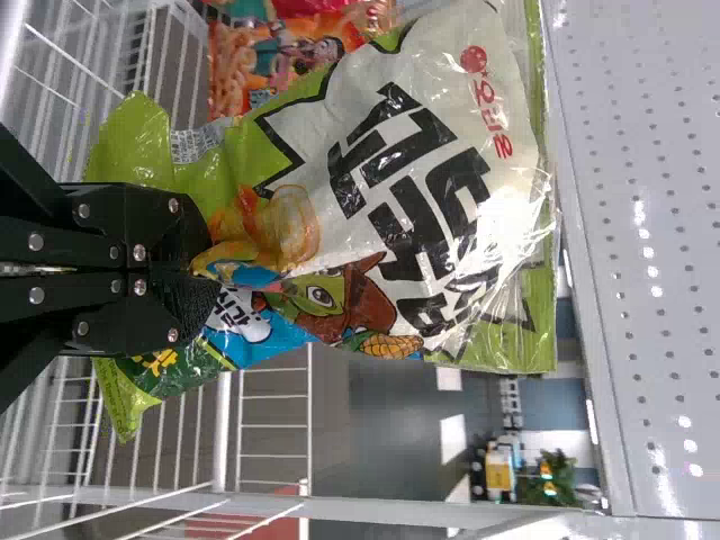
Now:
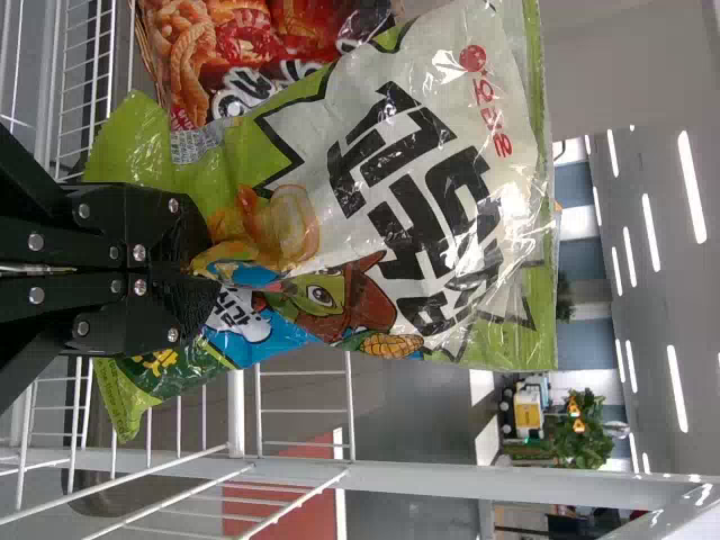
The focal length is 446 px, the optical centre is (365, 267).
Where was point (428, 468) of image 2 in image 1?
[361, 501]
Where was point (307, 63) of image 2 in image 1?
hidden
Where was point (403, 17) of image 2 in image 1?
hidden
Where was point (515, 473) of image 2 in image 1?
[423, 504]
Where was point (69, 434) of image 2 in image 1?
[74, 474]
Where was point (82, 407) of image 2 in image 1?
[87, 450]
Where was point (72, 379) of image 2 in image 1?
[80, 426]
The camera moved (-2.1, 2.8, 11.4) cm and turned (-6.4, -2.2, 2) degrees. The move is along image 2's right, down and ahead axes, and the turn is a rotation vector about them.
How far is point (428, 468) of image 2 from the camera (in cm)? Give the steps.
Same point in image 1: (361, 501)
Lens distortion: small
Without the rotation = (361, 501) rotated by (6.4, 2.2, -2) degrees = (385, 441)
Disparity in x = 385 − 428 = -43 px
Pixels from centre = 385 − 365 = 20 px
Depth = (focal length × move right − pixels from centre × move ahead) / disparity = (446 × (-2.1) − 20 × 11.4) / (-43) = (-936.6 − 228) / (-43) = -1164.6 / (-43) = 27.1 cm
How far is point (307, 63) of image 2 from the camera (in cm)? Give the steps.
Same point in image 1: hidden, so can't triangulate
Depth by eye ≈ 26.1 cm
